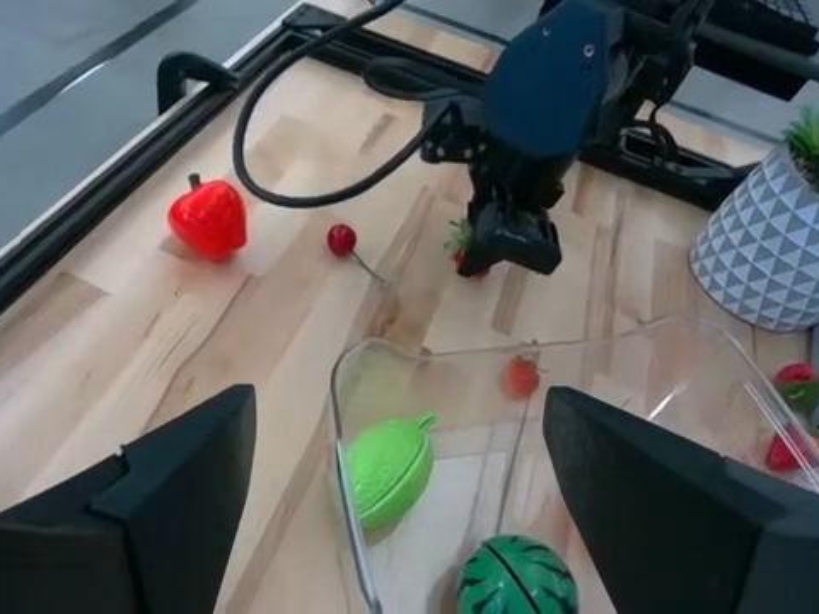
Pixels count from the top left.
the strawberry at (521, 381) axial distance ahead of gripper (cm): 26.7
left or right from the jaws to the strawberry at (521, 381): right
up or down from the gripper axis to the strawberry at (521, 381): down
